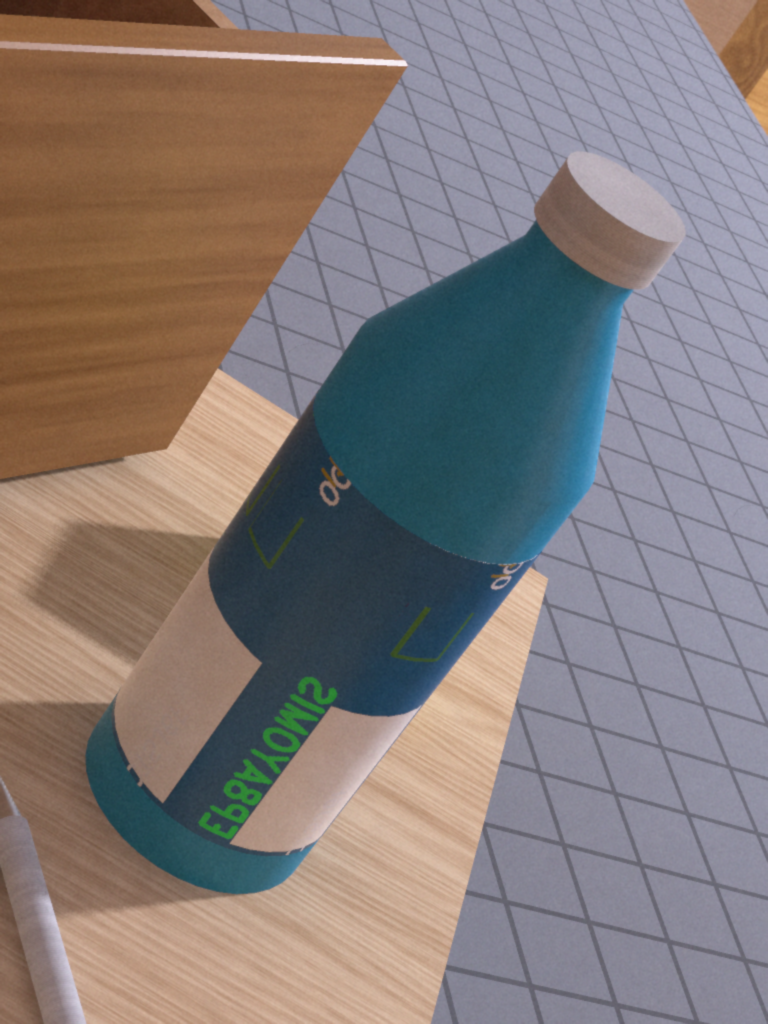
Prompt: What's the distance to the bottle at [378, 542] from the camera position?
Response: 468 mm

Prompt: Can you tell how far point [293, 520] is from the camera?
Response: 479 mm

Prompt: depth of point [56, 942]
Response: 474 mm

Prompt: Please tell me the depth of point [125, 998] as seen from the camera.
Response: 485 mm

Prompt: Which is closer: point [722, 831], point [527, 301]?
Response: point [527, 301]

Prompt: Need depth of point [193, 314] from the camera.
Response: 599 mm

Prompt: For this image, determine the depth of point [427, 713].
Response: 631 mm

